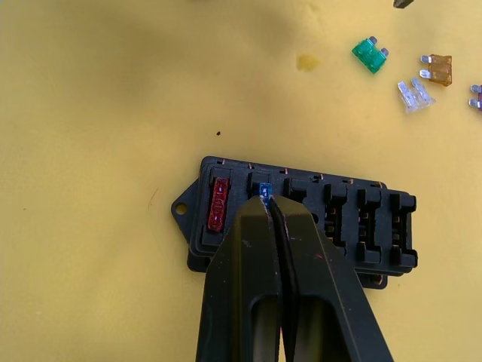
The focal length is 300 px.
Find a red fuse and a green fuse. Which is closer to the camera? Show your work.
Red fuse: at (221, 184), depth ≈ 11.6 cm
Green fuse: at (372, 56), depth ≈ 16.2 cm
Compare the depths: 11.6 < 16.2
Answer: red fuse
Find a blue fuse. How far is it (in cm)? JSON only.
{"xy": [265, 188], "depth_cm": 11.8}
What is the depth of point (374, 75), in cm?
16.4
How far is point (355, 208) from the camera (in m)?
0.123
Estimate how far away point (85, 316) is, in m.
0.119
